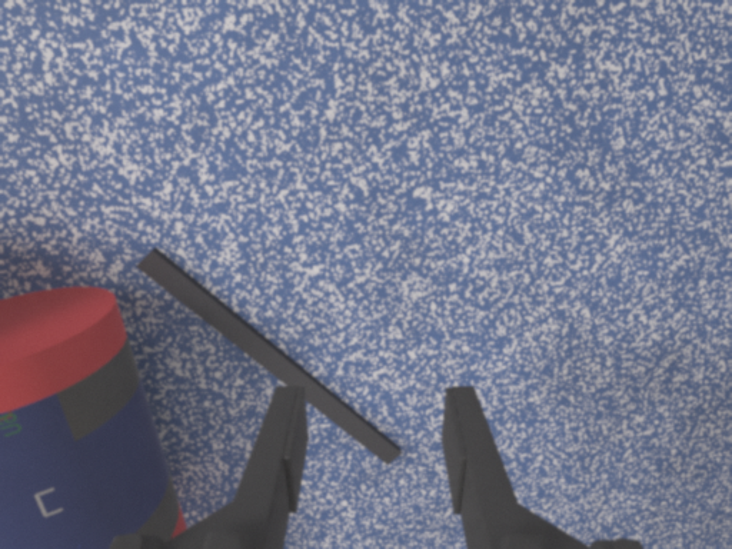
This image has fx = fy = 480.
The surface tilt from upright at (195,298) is 89°.
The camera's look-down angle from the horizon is 69°.
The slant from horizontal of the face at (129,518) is 55°.
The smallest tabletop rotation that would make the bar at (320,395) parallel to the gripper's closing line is 47°.
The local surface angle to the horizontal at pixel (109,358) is 77°.
